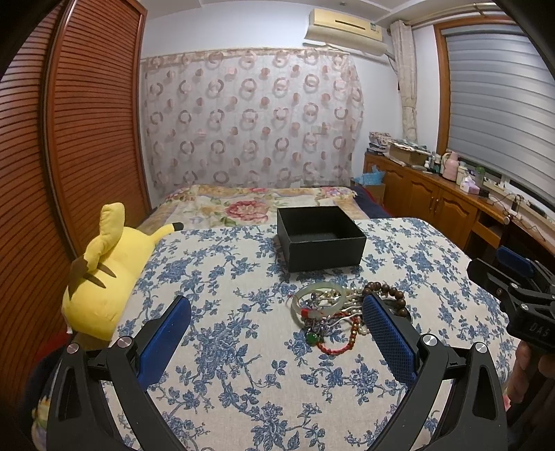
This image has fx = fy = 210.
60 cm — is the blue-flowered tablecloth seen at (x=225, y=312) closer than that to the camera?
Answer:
yes
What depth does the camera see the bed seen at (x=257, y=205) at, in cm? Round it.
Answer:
~131 cm
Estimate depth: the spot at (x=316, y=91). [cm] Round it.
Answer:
~179 cm
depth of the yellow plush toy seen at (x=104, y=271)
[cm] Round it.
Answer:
~43 cm
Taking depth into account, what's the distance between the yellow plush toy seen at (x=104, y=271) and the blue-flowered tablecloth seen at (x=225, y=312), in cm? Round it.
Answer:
~43 cm
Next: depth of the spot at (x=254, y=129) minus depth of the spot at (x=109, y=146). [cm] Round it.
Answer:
~121 cm
